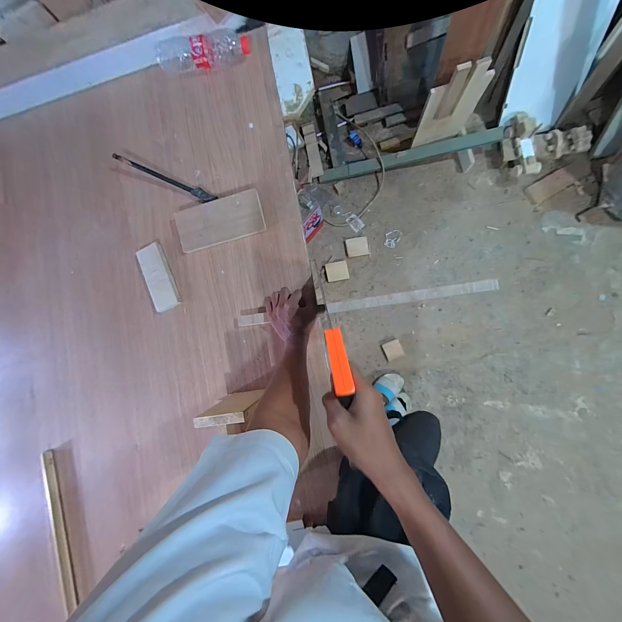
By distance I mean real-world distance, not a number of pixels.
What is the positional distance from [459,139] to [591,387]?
1229 mm

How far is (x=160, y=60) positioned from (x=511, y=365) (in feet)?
5.26

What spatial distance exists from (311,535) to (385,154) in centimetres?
145.8

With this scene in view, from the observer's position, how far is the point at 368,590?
1.078 feet

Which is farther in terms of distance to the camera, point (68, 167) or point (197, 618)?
point (68, 167)

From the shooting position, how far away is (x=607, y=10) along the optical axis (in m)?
0.91

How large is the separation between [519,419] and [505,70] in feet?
4.81

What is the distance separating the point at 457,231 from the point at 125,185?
4.261ft

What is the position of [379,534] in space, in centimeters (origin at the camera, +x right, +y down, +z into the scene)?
(9.6, 31.6, 38.0)

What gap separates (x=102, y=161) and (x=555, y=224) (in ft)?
5.59

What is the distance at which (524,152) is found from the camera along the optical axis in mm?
1115

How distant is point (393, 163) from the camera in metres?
1.28

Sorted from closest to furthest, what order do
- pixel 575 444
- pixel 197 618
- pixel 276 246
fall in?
pixel 197 618, pixel 276 246, pixel 575 444

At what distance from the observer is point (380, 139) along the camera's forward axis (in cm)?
132.1

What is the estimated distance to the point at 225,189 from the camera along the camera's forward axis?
65.1 centimetres

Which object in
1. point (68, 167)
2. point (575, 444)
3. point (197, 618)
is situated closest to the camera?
point (197, 618)

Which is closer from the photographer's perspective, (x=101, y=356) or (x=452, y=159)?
(x=101, y=356)

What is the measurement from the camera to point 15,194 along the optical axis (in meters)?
0.74

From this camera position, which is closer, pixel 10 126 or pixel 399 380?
pixel 10 126

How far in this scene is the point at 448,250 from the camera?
127.6 centimetres

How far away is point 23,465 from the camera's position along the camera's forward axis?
2.200 feet

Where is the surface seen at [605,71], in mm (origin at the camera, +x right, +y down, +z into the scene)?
(1055, -858, 964)

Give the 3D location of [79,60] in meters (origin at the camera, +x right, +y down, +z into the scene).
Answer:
(-0.588, -0.636, 0.684)
